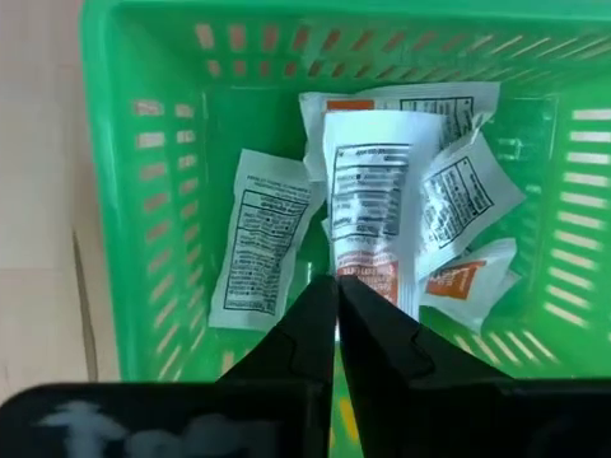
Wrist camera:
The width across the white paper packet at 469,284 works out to 0.034 meters.
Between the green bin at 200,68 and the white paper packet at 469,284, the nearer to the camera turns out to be the green bin.
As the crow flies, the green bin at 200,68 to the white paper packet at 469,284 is 0.113 meters.
